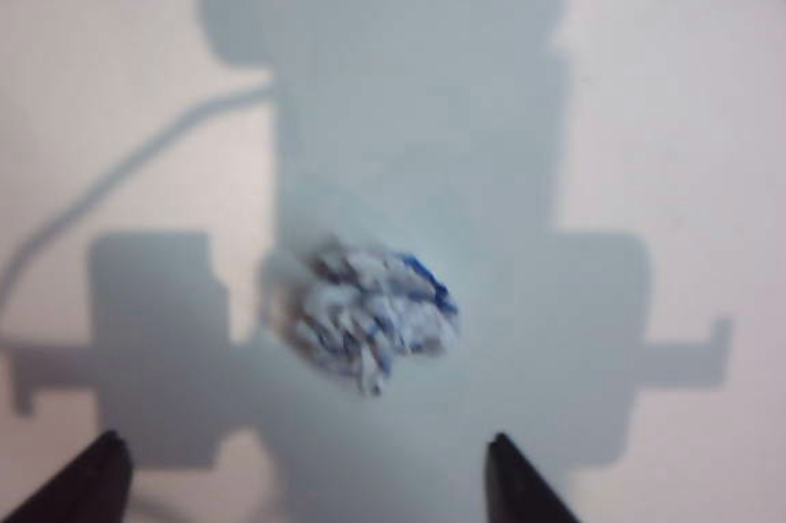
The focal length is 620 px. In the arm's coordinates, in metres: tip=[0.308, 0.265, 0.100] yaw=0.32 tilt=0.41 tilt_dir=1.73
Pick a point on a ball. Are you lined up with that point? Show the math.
Ball: pixel (369, 312)
Spot straight below the gripper: (319, 334)
Offset right in the image ≈ 0.011 m
Offset up in the image ≈ 0.006 m
Image right, in the arm's axes = (cos(yaw), sin(yaw)) = (cos(0.32), sin(0.32)) = (0.949, 0.315)
Image up, in the arm's axes = (-sin(yaw), cos(yaw)) = (-0.315, 0.949)
Move = offset right × image right + offset up × image up = 0.011 × (0.949, 0.315) + 0.006 × (-0.315, 0.949) = (0.009, 0.009) m
New position = tip + move = (0.308, 0.265) + (0.009, 0.009) = (0.317, 0.274) m
Distance to move = √(0.009² + 0.009²) = 0.013 m
Lined up (within 0.02 m)? 0.013 < 0.02, so yes
